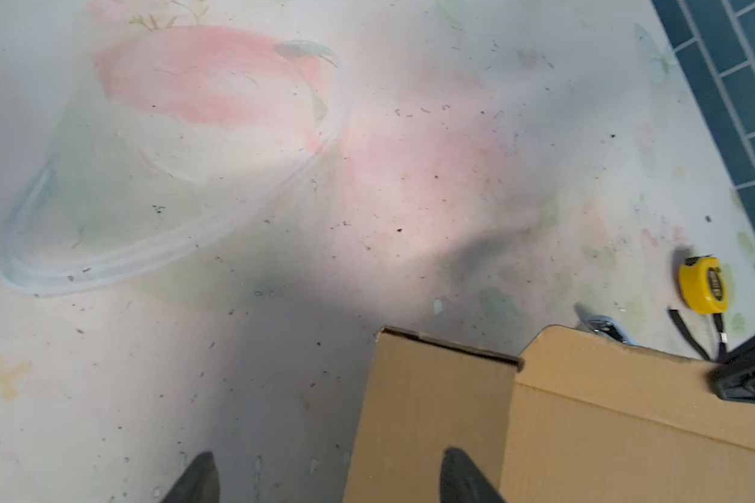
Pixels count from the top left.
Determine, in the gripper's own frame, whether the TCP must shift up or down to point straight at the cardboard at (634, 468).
down

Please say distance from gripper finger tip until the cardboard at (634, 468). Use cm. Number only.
22.3

